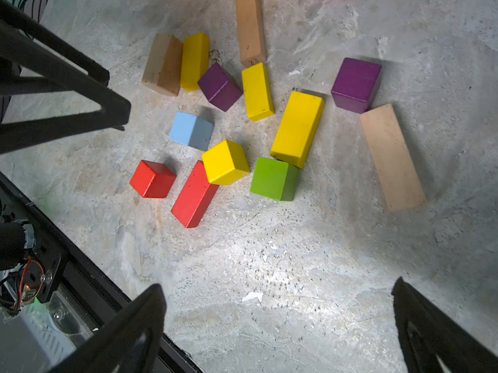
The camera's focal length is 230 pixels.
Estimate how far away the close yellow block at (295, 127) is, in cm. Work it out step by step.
Physical size ≈ 3.2 cm
Edges: (281, 122), (314, 134)
Apparent size = √((314 − 281)² + (134 − 122)²) = 35 px
Distance from the camera = focal length × physical size ÷ apparent size = 230 × 3.2 ÷ 35 = 21.0 cm
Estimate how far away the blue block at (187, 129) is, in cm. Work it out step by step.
Physical size ≈ 3.9 cm
Edges: (173, 125), (210, 137)
Apparent size = √((210 − 173)² + (137 − 125)²) = 39 px
Distance from the camera = focal length × physical size ÷ apparent size = 230 × 3.9 ÷ 39 = 23.0 cm
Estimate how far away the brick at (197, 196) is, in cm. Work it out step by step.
Physical size ≈ 3.2 cm
Edges: (183, 188), (210, 203)
Apparent size = √((210 − 183)² + (203 − 188)²) = 31 px
Distance from the camera = focal length × physical size ÷ apparent size = 230 × 3.2 ÷ 31 = 23.7 cm
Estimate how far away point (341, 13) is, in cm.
22.4
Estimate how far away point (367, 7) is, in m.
0.216
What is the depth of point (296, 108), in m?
0.210
